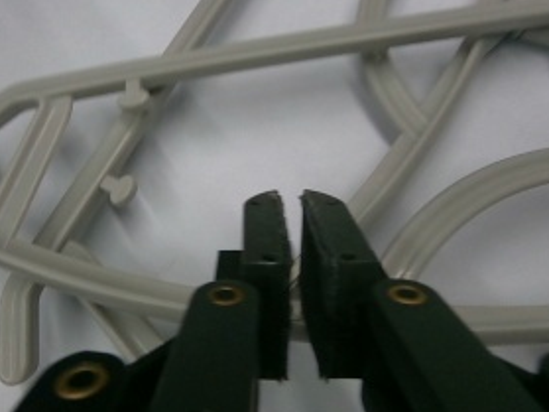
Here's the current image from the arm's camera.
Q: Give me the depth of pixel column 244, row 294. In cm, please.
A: 6.9 centimeters
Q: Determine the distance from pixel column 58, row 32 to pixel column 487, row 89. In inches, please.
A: 6.6 inches
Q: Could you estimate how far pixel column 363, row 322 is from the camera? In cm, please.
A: 7.3 centimeters
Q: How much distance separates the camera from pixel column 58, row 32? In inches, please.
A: 6.9 inches
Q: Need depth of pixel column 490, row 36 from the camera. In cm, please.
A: 14.7 centimeters
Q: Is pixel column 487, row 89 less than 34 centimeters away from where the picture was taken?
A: yes
